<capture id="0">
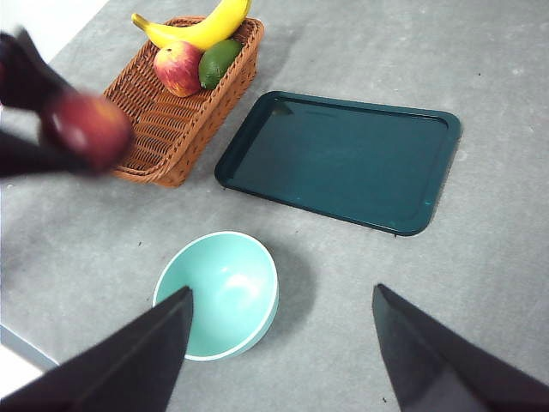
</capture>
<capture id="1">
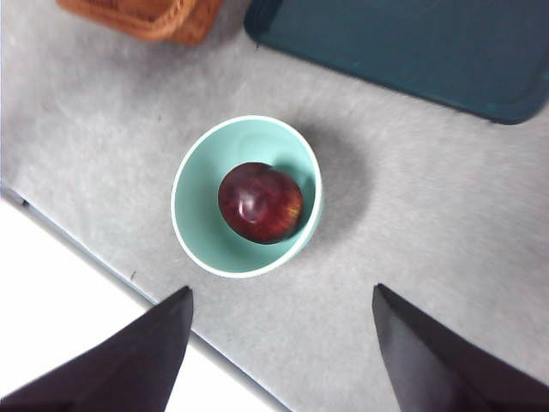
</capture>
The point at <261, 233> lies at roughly 27.9 cm from the camera.
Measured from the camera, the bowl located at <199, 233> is 30.5 cm away.
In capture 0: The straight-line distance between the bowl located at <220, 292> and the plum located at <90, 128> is 22.0 cm.
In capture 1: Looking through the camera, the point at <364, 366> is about 27.5 cm away.
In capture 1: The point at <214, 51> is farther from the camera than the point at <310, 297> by 8.7 cm.
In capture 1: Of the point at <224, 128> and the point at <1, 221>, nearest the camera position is the point at <224, 128>.
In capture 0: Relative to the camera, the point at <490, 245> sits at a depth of 35.7 cm.
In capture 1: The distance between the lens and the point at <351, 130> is 31.6 cm.
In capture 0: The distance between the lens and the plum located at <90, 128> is 24.8 cm.
